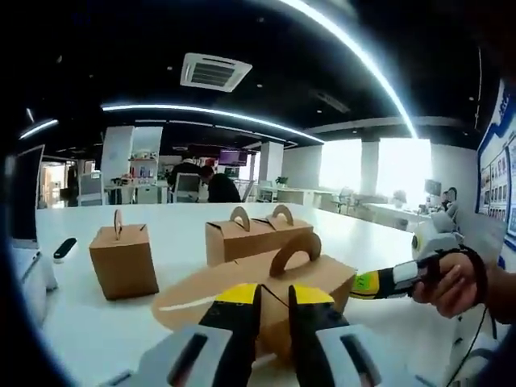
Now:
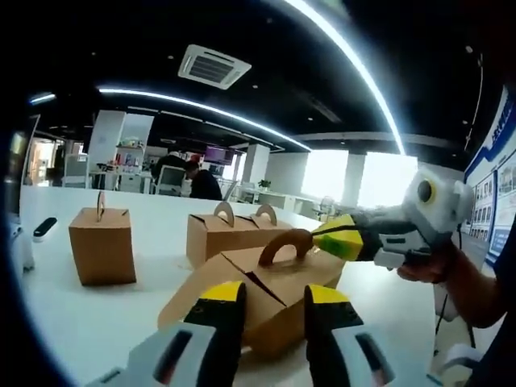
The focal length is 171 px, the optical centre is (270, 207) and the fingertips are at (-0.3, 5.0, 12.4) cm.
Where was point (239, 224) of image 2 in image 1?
[255, 228]
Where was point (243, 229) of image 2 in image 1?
[258, 233]
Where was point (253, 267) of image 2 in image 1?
[267, 272]
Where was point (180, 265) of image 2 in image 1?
[201, 272]
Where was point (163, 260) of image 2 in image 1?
[184, 268]
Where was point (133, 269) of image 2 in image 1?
[155, 281]
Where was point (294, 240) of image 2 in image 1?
[305, 246]
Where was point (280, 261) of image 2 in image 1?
[293, 268]
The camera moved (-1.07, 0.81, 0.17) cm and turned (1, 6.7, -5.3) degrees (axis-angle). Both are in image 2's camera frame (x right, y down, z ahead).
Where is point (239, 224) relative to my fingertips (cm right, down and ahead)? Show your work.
Match in image 1: (255, 228)
Lens distortion: small
Corrected for the turn = (255, 228) rotated by (-1, -6.7, 5.3) degrees = (232, 229)
Shift in x = 232 - 239 = -7 px, too small to triangulate
Depth by eye ≈ 28.9 cm
Right of the camera = (x - centre x) × depth / focal length = (239 - 270) × 28.9 / 171 = -5.2 cm
Down from the camera = (y - centre y) × depth / focal length = (224 - 207) × 28.9 / 171 = 2.9 cm
Offset = (right, down, depth) - fingertips = (-5.2, 2.9, 28.9) - (-0.3, 5.0, 12.4) = (-4.9, -2.1, 16.5) cm
Would the fingertips close on that exact spot? no
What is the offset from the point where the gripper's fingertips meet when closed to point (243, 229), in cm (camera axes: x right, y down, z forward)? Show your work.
Match in image 1: (258, 233)
Lens distortion: small
Corrected for the turn = (258, 233) rotated by (-1, -6.7, 5.3) degrees = (235, 234)
Shift in x = 235 - 243 = -8 px, too small to triangulate
Depth by eye ≈ 26.7 cm
Right of the camera = (x - centre x) × depth / focal length = (243 - 270) × 26.7 / 171 = -4.2 cm
Down from the camera = (y - centre y) × depth / focal length = (229 - 207) × 26.7 / 171 = 3.4 cm
Offset = (right, down, depth) - fingertips = (-4.2, 3.4, 26.7) - (-0.3, 5.0, 12.4) = (-3.9, -1.6, 14.3) cm
Would the fingertips close on that exact spot? no
